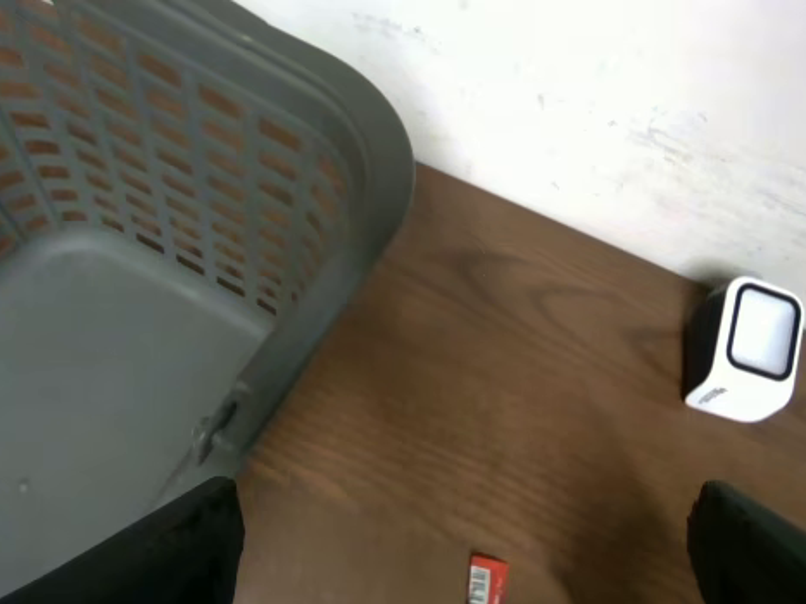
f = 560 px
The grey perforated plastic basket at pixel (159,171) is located thirty-eight centimetres from the end effector's fingertips.
